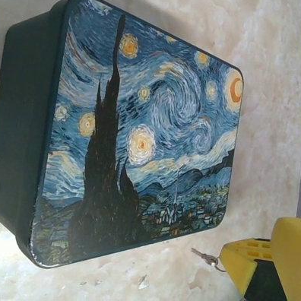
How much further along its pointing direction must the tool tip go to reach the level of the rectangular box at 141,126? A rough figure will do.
Estimated 8 centimetres.
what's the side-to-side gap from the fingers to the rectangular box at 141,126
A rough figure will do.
It comes to 1 centimetre to the right.
